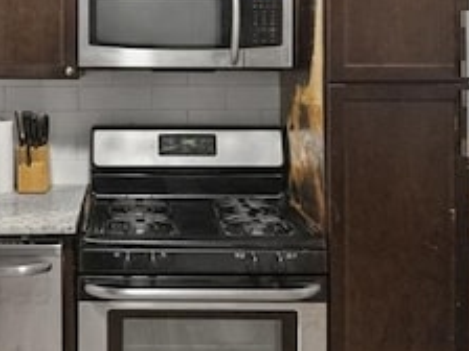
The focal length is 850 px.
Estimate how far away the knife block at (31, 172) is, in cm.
305.7
